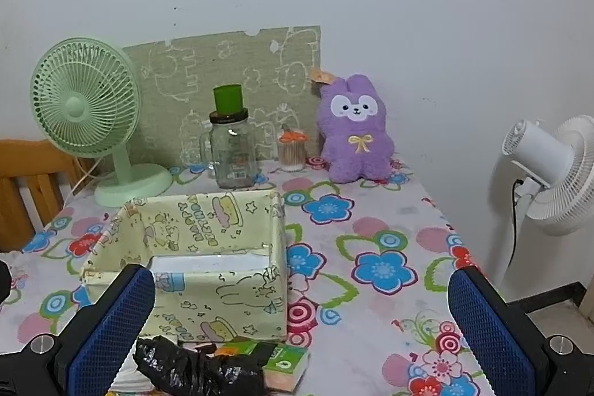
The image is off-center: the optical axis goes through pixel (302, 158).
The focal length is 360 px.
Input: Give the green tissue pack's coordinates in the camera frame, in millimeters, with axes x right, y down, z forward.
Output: (-14, 163, 262)
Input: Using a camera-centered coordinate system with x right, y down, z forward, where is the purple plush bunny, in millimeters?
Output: (104, -62, 648)
